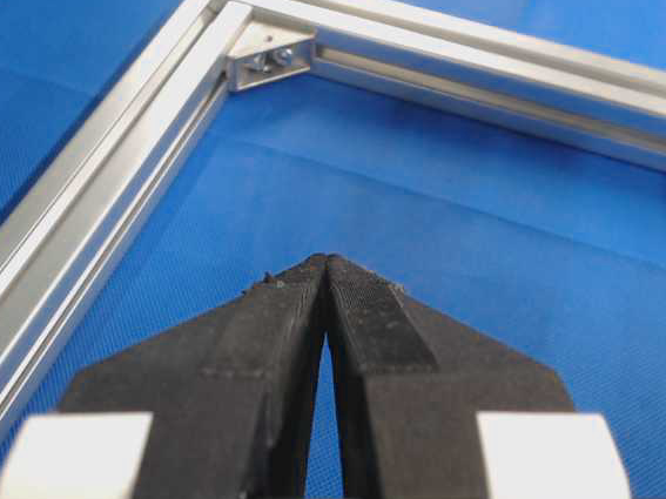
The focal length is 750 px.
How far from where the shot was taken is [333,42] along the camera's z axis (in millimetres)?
342

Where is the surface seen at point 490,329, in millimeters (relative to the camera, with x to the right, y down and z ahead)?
(55, 28, 265)

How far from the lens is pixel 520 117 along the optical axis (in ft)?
1.067

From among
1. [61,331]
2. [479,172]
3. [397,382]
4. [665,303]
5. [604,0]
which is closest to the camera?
[397,382]

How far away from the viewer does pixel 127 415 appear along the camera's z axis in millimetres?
70

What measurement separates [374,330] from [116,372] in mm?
33

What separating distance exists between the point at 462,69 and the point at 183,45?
0.123m

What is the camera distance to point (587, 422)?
69 millimetres

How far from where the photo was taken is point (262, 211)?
0.291m

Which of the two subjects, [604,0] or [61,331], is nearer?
[61,331]

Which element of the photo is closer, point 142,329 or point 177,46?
point 142,329

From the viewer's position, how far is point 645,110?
1.011 ft

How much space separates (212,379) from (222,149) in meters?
0.246

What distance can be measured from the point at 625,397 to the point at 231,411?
0.705 ft

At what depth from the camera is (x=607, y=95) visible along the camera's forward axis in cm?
31.3

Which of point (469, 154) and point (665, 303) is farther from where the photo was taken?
point (469, 154)

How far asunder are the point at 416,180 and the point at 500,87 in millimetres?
60

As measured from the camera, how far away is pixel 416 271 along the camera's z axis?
0.279 meters

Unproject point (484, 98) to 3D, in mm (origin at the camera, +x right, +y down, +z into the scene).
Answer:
(67, -67, 331)

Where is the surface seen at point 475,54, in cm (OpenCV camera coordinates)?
(6.2, -8.5, 32.7)

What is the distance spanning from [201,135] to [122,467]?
263 mm

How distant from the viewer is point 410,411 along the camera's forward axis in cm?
7.1

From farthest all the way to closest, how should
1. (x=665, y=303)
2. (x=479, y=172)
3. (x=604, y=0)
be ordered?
(x=604, y=0), (x=479, y=172), (x=665, y=303)
